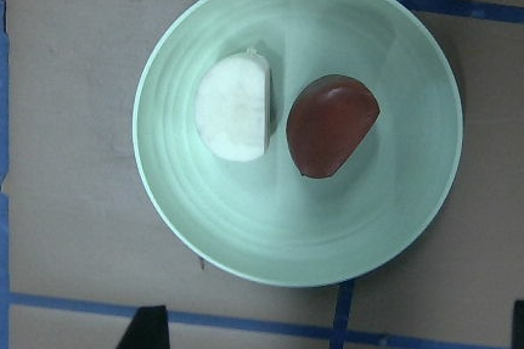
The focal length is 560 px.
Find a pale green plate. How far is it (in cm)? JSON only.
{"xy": [280, 228], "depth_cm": 38.0}
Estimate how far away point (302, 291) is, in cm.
40.0
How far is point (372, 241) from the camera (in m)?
0.372
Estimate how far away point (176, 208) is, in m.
0.361
